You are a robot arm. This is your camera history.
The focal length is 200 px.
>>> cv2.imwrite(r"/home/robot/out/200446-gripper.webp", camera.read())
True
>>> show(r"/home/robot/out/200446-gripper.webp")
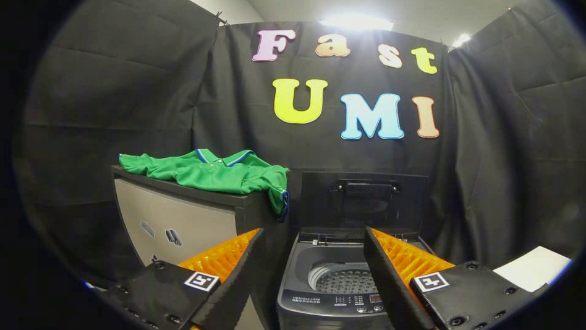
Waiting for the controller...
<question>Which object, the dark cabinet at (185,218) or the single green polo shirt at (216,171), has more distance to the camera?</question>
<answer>The single green polo shirt</answer>
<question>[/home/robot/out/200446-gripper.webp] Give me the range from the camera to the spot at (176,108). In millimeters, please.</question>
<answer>967 mm</answer>
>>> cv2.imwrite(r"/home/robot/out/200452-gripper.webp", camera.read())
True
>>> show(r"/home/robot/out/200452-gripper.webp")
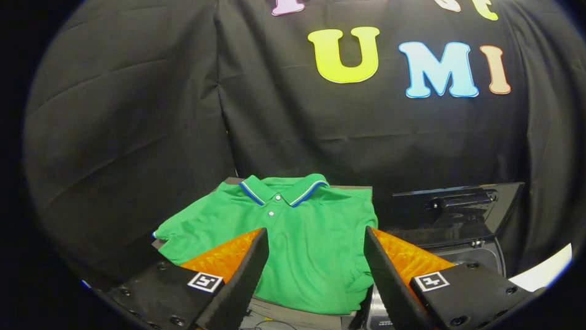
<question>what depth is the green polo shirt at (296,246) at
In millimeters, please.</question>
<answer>265 mm</answer>
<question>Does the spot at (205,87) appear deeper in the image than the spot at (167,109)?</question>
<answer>Yes</answer>
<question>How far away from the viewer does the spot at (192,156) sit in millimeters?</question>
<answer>854 mm</answer>
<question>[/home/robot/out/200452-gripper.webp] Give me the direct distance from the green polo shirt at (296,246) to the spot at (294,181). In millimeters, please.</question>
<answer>223 mm</answer>
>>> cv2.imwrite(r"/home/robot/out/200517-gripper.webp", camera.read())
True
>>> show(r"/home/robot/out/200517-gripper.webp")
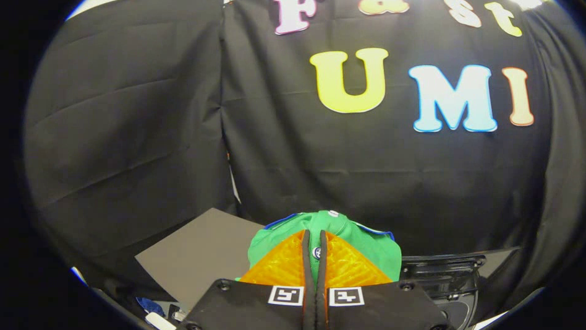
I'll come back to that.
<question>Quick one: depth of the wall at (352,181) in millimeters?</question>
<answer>838 mm</answer>
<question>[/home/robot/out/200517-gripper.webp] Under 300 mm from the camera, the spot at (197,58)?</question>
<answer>No</answer>
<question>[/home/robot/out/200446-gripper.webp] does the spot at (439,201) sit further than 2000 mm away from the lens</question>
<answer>No</answer>
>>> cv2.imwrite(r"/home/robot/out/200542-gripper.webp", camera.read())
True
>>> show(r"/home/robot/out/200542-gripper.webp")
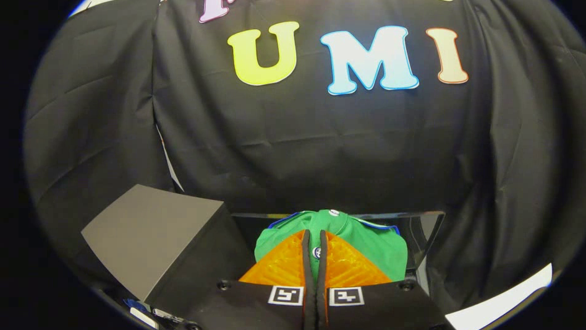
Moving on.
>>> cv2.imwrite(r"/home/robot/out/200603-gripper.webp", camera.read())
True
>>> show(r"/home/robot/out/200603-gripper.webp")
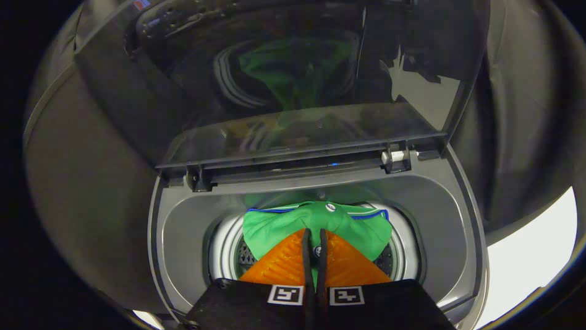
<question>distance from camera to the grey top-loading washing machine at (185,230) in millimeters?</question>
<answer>217 mm</answer>
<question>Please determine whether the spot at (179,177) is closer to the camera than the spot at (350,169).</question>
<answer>No</answer>
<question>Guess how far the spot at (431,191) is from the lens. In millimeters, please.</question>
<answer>165 mm</answer>
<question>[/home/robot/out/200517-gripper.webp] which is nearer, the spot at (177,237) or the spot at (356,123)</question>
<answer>The spot at (177,237)</answer>
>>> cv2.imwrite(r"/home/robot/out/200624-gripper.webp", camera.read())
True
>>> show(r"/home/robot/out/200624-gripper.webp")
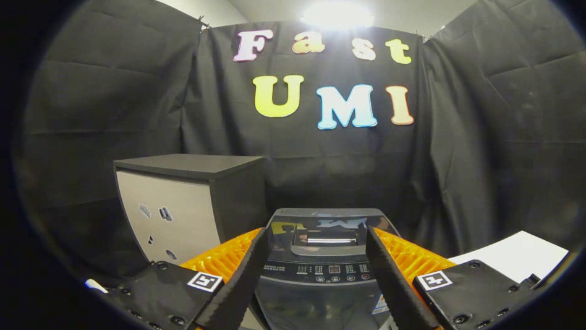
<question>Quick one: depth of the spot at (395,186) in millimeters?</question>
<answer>1115 mm</answer>
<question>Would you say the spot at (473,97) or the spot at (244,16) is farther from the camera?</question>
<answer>The spot at (244,16)</answer>
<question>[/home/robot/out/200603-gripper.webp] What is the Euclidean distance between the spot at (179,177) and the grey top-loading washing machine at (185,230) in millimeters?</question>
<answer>78 mm</answer>
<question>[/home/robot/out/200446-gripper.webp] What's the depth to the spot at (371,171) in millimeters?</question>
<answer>1025 mm</answer>
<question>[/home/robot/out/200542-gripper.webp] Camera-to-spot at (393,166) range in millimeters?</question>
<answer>765 mm</answer>
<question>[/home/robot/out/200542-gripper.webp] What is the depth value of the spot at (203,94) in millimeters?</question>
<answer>805 mm</answer>
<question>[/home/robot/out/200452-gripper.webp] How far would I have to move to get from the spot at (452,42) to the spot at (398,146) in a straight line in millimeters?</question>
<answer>658 mm</answer>
